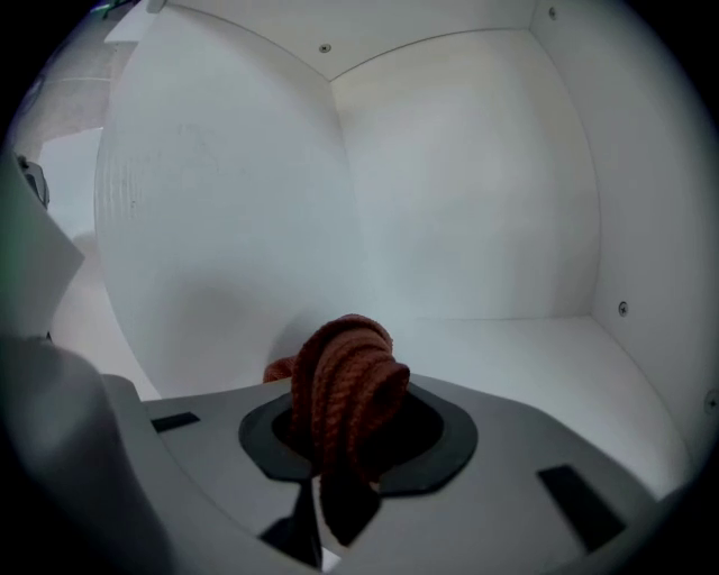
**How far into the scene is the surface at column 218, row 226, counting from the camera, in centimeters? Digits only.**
8.7

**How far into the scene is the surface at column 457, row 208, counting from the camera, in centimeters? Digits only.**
16.3

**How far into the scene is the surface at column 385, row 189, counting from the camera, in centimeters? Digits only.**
19.5

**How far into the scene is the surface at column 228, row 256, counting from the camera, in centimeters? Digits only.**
9.3

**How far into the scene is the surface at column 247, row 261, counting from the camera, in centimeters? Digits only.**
10.4

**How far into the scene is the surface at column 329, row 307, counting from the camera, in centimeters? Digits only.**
17.1

